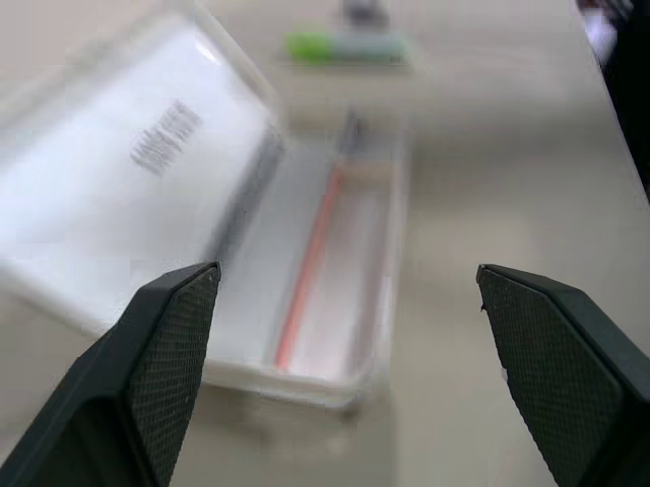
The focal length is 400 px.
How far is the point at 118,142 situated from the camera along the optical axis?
0.16 metres

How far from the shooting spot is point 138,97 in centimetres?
17.2

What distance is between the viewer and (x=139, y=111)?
17.2 centimetres

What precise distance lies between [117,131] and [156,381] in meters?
0.13

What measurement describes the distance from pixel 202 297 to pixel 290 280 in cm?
9.7

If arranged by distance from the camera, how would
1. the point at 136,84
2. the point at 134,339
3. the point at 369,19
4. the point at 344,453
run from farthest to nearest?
the point at 369,19
the point at 136,84
the point at 344,453
the point at 134,339

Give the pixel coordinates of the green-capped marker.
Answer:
(345, 44)

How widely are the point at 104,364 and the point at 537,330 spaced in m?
0.07

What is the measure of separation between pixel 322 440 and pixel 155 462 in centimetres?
8.6

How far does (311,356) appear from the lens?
6.38 inches

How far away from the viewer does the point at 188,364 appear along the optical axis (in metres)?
0.08

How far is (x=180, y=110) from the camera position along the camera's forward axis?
0.19 metres

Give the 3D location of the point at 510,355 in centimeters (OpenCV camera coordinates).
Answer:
(4.1, 2.4, 8.7)

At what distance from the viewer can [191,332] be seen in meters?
0.08

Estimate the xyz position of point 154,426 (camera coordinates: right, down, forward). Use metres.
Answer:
(-0.027, 0.029, 0.064)

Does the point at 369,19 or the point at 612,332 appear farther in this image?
the point at 369,19

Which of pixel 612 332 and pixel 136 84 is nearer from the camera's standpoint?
pixel 612 332

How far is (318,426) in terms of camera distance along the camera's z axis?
0.464ft
